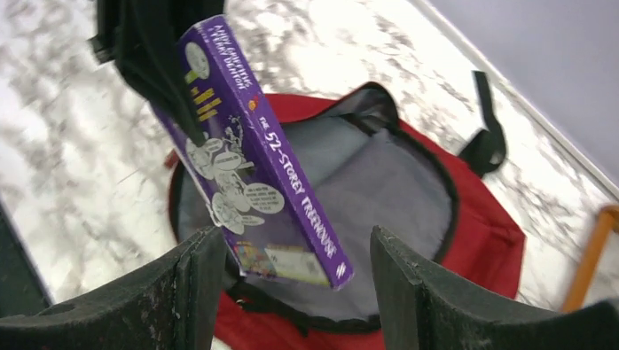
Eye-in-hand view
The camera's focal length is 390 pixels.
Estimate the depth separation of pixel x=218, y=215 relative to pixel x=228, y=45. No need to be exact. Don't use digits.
Nine centimetres

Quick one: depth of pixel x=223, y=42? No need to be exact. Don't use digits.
Twenty-four centimetres

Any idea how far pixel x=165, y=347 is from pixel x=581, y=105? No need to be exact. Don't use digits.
Sixty-nine centimetres

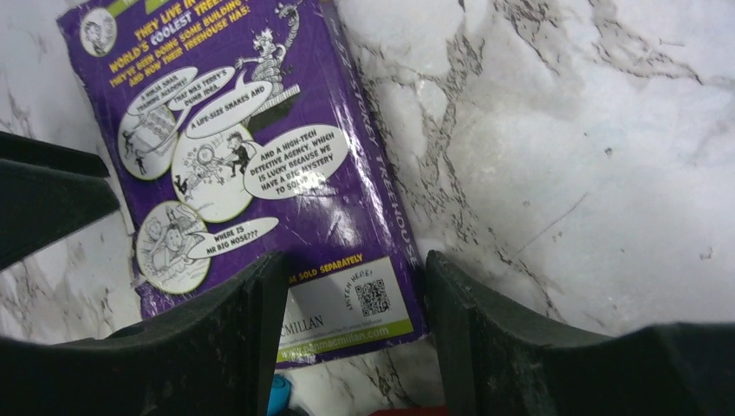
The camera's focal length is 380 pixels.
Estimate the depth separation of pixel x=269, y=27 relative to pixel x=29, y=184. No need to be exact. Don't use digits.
Three centimetres

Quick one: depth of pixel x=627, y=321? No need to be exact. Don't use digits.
Thirteen centimetres

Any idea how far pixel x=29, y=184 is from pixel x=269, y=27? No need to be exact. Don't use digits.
Ten centimetres

